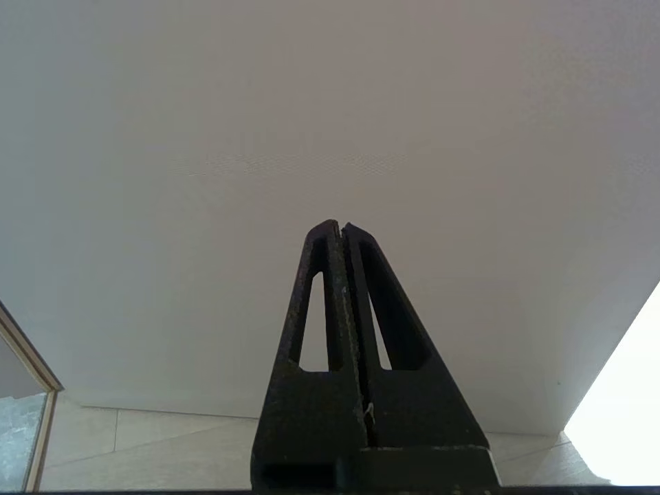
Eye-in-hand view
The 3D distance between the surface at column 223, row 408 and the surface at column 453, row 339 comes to 46.3 cm.
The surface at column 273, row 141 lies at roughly 46.8 cm from the camera.
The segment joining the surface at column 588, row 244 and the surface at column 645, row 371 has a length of 62.2 cm.
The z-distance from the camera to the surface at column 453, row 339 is 66.7 cm.
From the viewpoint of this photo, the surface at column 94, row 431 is 86.0 cm away.
